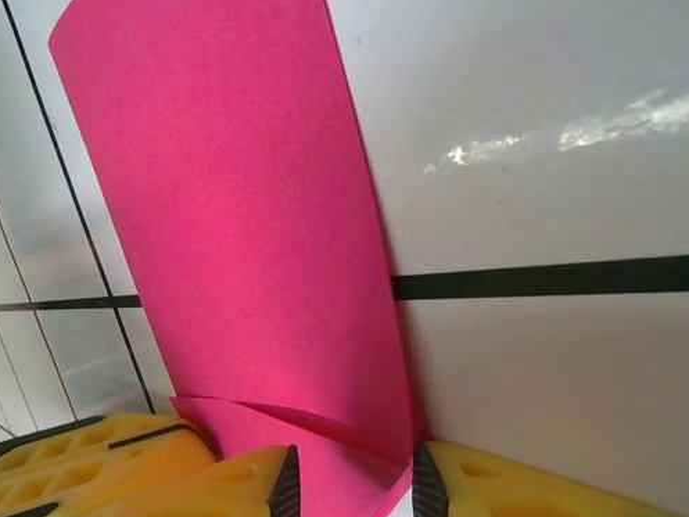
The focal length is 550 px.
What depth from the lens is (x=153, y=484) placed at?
0.440 ft

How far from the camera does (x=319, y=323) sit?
0.100 metres

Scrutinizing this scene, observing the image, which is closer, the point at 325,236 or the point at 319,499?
the point at 325,236

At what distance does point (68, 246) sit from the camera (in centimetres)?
18.6

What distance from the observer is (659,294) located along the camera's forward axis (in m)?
0.058

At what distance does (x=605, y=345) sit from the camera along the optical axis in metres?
0.065

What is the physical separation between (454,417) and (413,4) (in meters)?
0.060

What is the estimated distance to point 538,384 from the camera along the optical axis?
0.238 feet

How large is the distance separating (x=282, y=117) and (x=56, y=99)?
3.84 inches

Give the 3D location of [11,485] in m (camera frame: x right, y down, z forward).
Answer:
(-0.085, 0.058, 0.137)

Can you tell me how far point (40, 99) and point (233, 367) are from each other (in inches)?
4.05

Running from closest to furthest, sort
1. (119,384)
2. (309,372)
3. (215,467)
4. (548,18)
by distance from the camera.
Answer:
(548,18)
(215,467)
(309,372)
(119,384)

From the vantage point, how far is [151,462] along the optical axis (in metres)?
0.136

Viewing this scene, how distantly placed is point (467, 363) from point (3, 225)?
0.229 m

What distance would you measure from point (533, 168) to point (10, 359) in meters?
0.346

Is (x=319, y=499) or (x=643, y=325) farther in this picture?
(x=319, y=499)

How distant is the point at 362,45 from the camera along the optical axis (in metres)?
0.076

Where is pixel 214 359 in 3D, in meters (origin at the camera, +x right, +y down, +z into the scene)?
(-0.032, 0.025, 0.134)

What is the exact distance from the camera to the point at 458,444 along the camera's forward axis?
8.5cm

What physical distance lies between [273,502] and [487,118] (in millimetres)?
57

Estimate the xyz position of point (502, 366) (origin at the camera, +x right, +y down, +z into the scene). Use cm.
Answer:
(2.2, 1.5, 7.6)

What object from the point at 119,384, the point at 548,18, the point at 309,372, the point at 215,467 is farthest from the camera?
the point at 119,384

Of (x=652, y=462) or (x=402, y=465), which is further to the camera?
(x=402, y=465)
